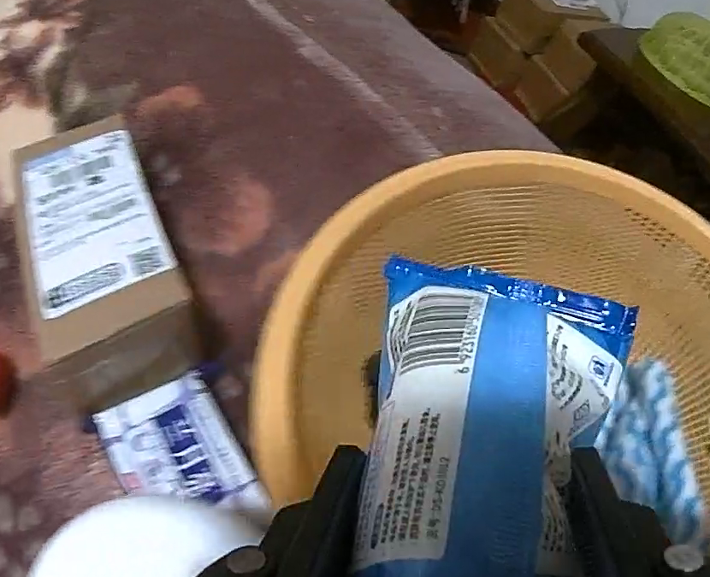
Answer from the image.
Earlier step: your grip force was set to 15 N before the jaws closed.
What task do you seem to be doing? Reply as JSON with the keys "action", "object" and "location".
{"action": "move", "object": "blue and white packet", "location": "yellow-orange basket"}
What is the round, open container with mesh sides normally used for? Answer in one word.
Storage
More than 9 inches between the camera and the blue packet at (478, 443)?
No
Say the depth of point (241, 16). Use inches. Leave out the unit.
19.2
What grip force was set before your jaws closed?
The grip force was set to 15 N.
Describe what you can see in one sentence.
A black gripper holds a blue and white packet over a yellow-orange plastic basket, beside a labelled cardboard box and a purple and white packet on a brown patterned fabric surface.
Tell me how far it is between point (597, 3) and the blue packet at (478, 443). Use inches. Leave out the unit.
62.7
